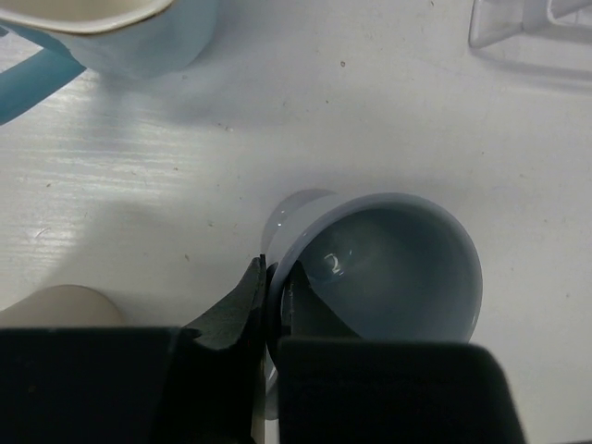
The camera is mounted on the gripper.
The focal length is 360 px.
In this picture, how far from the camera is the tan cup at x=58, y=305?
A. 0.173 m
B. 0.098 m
A
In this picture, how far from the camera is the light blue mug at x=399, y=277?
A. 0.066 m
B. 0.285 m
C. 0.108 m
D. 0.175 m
D
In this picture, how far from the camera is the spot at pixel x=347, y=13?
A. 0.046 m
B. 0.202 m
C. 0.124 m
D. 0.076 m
B
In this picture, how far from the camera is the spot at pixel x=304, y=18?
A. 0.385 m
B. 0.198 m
B
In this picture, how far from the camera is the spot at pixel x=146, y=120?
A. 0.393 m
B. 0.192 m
B
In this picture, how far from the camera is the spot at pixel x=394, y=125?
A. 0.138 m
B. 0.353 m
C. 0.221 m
C
